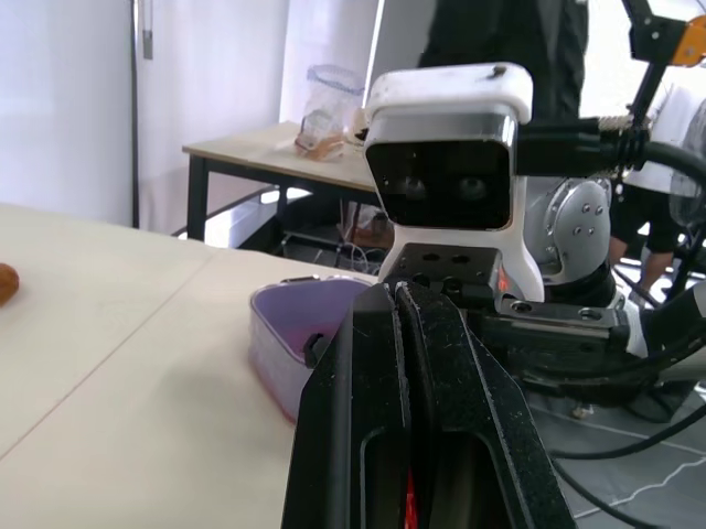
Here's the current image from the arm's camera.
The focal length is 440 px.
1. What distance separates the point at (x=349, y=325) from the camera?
~73 mm
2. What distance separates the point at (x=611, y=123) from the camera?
~117 mm
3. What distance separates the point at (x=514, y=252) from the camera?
~158 mm
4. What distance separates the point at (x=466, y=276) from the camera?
~145 mm
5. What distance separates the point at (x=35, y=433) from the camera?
~322 mm
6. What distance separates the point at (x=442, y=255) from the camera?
~158 mm
